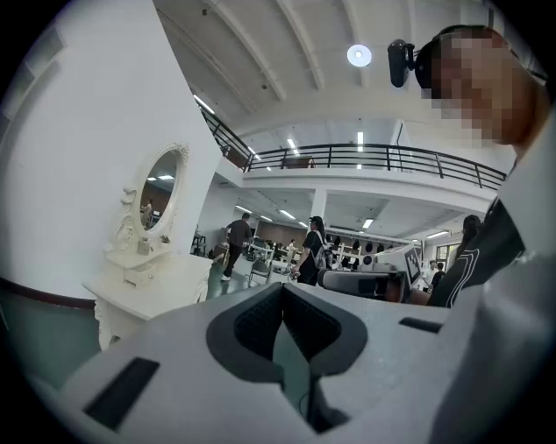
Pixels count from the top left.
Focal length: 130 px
Of the point at (238, 292) and the point at (370, 153), the shallower in depth is the point at (238, 292).
Of the point at (196, 127) and the point at (324, 115), the shallower in depth is the point at (196, 127).
Of the point at (176, 252) and the point at (182, 295), the shallower in depth is the point at (182, 295).
